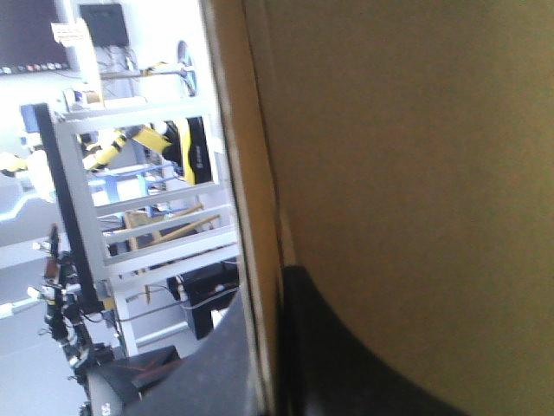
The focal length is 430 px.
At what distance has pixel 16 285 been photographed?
415.8 cm

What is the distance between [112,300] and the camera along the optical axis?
1.892 meters

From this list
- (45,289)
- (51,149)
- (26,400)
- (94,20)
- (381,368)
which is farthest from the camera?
(94,20)

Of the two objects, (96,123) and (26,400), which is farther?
(26,400)

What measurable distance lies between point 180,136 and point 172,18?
2.782 feet

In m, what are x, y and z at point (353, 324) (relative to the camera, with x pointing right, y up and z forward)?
(0.029, -0.050, 0.157)

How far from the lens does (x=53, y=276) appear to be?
191.7cm

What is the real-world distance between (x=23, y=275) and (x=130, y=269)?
10.338 feet

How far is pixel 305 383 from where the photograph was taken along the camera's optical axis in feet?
0.218

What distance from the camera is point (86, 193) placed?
1704 mm

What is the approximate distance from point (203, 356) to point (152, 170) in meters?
4.035

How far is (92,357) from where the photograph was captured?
1932mm

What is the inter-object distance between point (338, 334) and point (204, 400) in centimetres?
3.0

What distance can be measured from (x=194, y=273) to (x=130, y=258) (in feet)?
1.755

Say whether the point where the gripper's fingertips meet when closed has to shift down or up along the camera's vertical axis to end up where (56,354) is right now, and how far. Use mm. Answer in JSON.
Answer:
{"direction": "down", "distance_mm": 1323}

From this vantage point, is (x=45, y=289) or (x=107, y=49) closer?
(x=45, y=289)

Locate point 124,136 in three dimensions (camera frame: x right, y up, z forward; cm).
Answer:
(-126.7, 42.6, 364.4)

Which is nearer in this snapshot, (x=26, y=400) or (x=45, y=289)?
(x=45, y=289)

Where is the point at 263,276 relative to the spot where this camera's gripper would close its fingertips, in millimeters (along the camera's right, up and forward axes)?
(-4, 12, -26)

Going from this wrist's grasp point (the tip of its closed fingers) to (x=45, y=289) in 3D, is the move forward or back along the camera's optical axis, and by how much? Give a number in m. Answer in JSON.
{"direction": "forward", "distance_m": 1.767}

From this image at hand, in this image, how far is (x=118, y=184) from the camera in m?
4.022

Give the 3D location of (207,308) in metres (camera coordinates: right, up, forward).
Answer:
(-0.354, -0.648, 2.291)

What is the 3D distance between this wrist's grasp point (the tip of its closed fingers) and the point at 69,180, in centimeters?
173.7

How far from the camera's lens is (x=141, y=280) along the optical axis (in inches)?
74.02

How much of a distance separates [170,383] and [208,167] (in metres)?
2.999

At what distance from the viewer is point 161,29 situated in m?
3.317

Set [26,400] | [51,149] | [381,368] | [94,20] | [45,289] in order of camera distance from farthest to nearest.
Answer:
[94,20] → [26,400] → [45,289] → [51,149] → [381,368]
